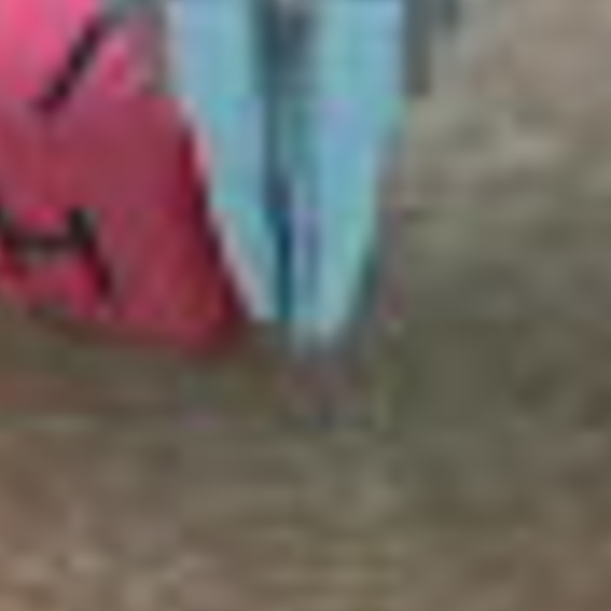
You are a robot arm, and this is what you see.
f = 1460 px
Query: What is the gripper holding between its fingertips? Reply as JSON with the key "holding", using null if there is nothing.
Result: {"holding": null}
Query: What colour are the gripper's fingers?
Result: The gripper's fingers are light blue.
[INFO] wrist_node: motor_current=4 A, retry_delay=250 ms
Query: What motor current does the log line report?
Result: The log line reports a motor current of 4 A.
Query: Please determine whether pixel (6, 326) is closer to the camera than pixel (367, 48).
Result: no
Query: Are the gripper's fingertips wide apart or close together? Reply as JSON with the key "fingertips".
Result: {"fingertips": "close together"}
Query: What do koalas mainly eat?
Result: Koalas mainly eat eucalyptus leaves.
